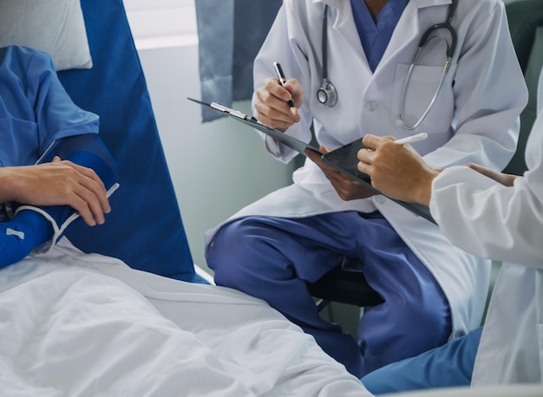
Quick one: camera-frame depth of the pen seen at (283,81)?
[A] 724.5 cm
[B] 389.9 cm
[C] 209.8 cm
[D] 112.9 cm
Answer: [C] 209.8 cm
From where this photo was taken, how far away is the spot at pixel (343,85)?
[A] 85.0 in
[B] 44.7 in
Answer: [A] 85.0 in
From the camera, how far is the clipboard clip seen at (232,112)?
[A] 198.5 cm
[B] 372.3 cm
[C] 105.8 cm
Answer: [A] 198.5 cm
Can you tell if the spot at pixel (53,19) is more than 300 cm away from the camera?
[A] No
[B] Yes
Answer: [A] No
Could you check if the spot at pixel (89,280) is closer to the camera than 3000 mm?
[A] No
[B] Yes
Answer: [B] Yes
